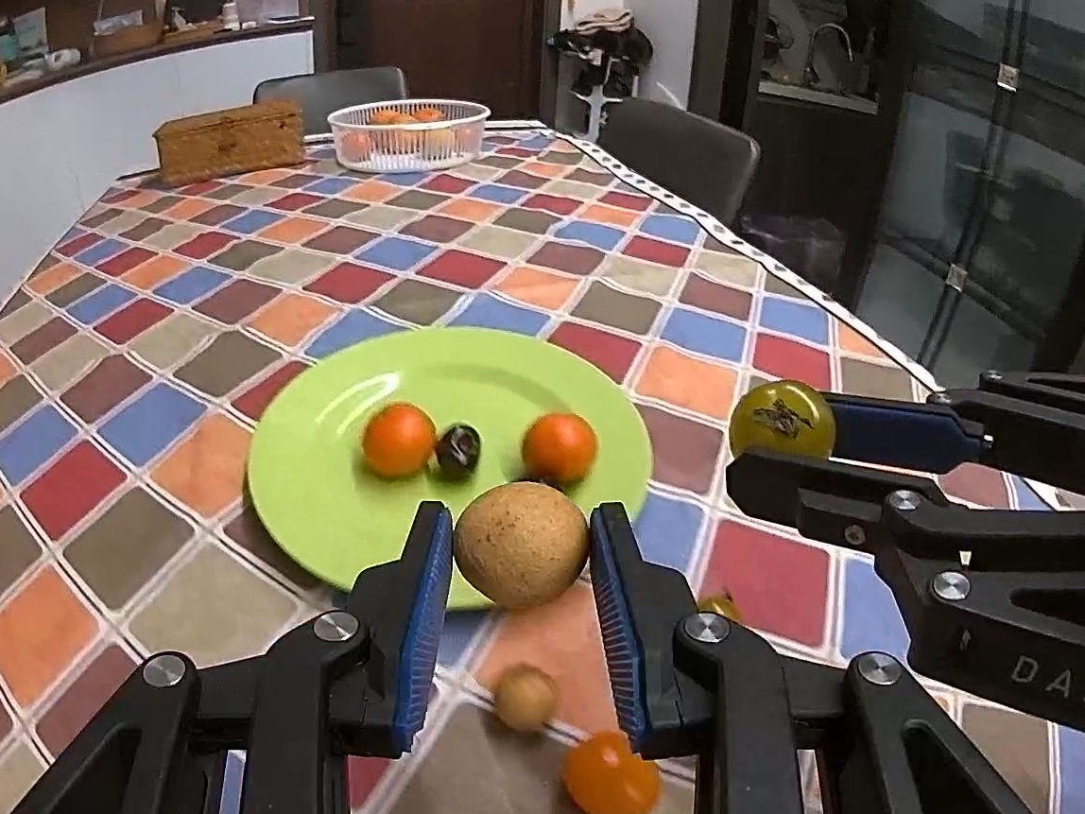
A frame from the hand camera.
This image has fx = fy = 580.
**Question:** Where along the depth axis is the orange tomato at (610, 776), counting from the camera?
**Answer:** 6.3 inches

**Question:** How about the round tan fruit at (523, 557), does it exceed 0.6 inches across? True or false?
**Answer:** true

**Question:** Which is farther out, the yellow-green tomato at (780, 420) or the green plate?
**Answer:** the green plate

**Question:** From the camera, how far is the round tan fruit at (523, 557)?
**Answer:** 4.5 inches

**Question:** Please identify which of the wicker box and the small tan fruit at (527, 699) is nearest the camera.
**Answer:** the small tan fruit

